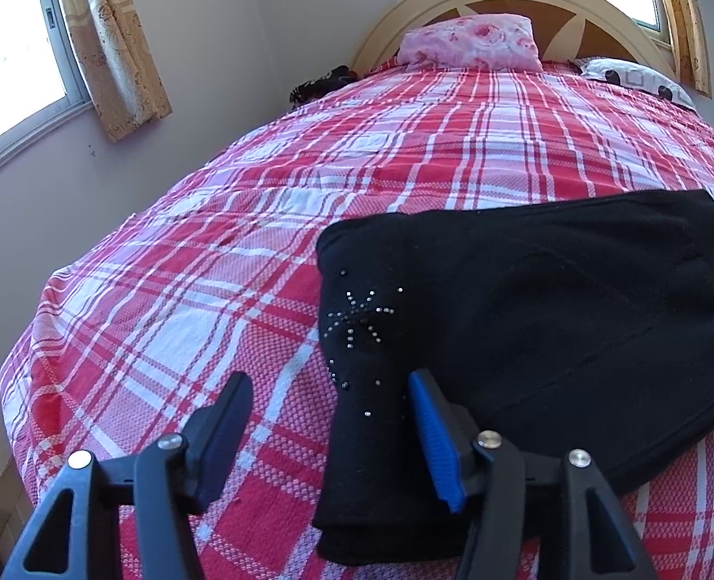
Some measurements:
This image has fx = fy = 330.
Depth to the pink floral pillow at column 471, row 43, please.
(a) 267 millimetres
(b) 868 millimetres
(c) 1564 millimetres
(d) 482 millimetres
(b) 868 millimetres

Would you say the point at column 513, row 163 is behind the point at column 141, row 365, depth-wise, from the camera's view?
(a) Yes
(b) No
(a) Yes

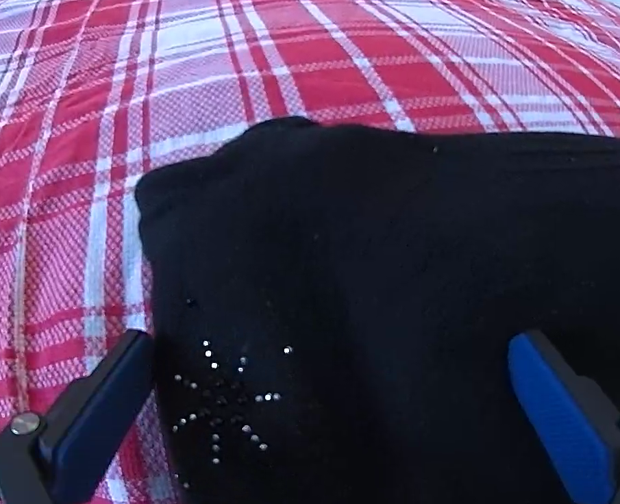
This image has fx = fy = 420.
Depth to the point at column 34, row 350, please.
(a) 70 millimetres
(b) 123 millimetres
(b) 123 millimetres

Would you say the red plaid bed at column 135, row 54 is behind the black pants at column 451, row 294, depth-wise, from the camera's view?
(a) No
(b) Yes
(b) Yes

